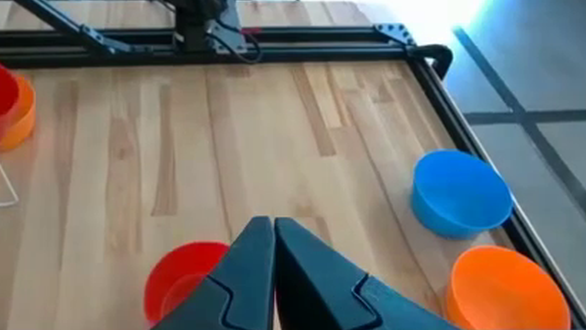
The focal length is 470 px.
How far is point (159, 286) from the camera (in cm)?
47.4
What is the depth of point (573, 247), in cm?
166.7
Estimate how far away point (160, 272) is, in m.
0.47
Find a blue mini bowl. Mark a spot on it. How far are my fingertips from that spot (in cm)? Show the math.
Where the fingertips would meet: at (285, 243), depth ≈ 10.9 cm
Blue mini bowl: at (462, 195), depth ≈ 60.2 cm
Ahead = object depth - fingertip depth = 60.2 - 10.9 = 49.3 cm
Right of the fingertips ≈ 27.8 cm
Down from the fingertips ≈ 2.2 cm
Total distance = √(ahead² + right² + down²) = √(49.3² + 27.8² + 2.2²) = 56.6 cm
